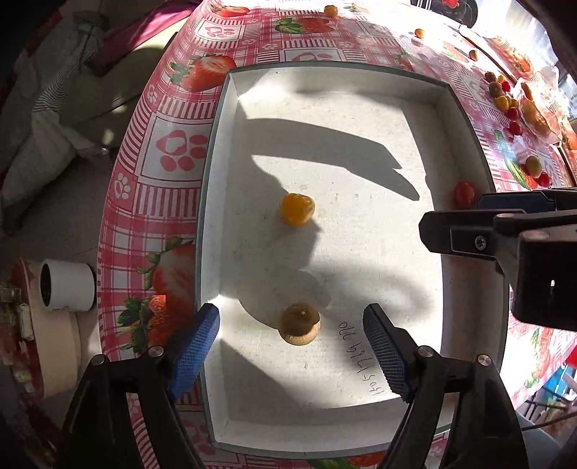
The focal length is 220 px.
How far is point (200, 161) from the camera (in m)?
0.168
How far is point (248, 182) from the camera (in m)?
0.160
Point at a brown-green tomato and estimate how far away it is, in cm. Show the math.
Location: (300, 324)
Edge pixels: (280, 316), (318, 331)
Apparent size = √((318 - 280)² + (331 - 316)²) = 41 px
Physical size ≈ 2.4 cm
Depth = focal length · physical size / apparent size = 220 · 2.4 / 41 = 12.9 cm
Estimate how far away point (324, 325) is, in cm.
13.8
